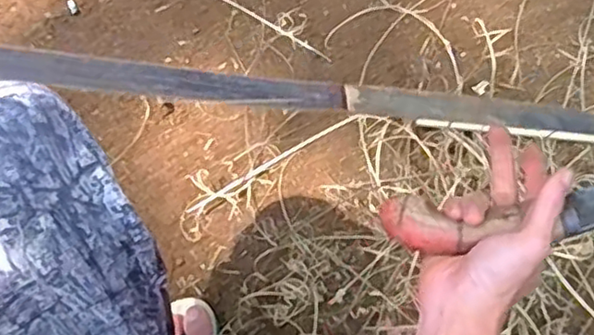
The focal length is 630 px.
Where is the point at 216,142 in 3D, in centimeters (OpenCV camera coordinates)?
(-11.1, -3.7, 92.4)

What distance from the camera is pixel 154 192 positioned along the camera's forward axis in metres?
0.910

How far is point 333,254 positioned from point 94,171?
39.1 cm

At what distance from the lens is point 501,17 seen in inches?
35.71

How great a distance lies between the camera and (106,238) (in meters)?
0.520

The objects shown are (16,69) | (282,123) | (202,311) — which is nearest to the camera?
(16,69)

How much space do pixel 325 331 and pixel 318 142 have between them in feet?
0.850

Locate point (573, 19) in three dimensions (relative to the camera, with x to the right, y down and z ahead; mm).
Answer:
(408, -216, 879)

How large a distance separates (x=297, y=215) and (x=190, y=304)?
0.556 feet

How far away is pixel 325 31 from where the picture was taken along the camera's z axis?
0.975 meters

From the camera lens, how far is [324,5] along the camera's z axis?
0.991 meters

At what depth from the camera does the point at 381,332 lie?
0.768m

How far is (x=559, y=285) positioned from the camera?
2.489 ft

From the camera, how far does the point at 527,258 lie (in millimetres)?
426

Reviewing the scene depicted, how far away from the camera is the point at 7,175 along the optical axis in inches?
18.47

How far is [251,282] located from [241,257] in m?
0.050

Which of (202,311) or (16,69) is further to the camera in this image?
(202,311)

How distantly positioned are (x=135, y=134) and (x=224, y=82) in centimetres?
61.7

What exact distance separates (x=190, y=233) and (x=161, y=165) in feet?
0.378

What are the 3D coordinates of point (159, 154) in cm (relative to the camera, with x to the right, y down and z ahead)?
(-19.2, -2.2, 93.6)

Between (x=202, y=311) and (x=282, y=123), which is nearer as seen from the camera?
(x=202, y=311)

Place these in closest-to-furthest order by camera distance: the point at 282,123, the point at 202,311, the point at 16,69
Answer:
the point at 16,69 < the point at 202,311 < the point at 282,123
